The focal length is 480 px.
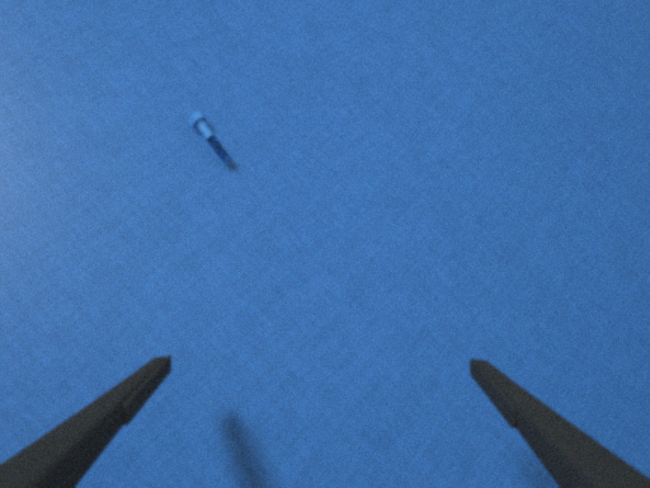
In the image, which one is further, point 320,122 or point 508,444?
point 320,122

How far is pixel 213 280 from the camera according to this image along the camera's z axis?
0.18 m

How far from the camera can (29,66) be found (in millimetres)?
191

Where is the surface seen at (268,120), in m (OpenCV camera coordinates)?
(-0.025, -0.055, 0.210)

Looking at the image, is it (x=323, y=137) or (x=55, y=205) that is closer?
(x=55, y=205)

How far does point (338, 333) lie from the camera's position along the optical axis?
7.31 inches

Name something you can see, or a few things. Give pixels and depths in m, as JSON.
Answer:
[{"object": "bolt", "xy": [208, 135], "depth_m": 0.195}]

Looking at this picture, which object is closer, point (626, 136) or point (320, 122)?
point (320, 122)

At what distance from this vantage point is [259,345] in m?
0.18

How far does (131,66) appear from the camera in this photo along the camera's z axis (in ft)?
0.66

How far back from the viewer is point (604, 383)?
0.21 metres

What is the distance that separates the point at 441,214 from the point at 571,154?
0.293ft

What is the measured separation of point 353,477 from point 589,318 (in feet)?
0.43

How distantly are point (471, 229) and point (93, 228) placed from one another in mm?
158

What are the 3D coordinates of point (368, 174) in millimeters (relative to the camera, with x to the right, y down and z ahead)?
(20, -31, 214)

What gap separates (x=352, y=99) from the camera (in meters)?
0.23

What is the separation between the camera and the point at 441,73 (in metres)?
0.24

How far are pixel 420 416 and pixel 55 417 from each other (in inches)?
5.02
